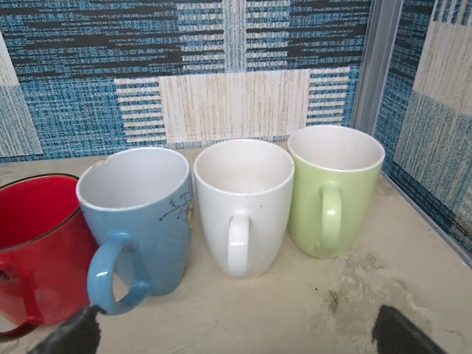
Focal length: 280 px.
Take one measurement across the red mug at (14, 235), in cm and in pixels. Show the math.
True size: about 10.9 cm
Endpoints: (0, 187), (41, 324)
Apparent size = sqrt((41 - 0)^2 + (324 - 187)^2) = 143 px
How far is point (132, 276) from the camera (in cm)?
21.6
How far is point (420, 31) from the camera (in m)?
0.386
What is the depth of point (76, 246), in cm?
21.1
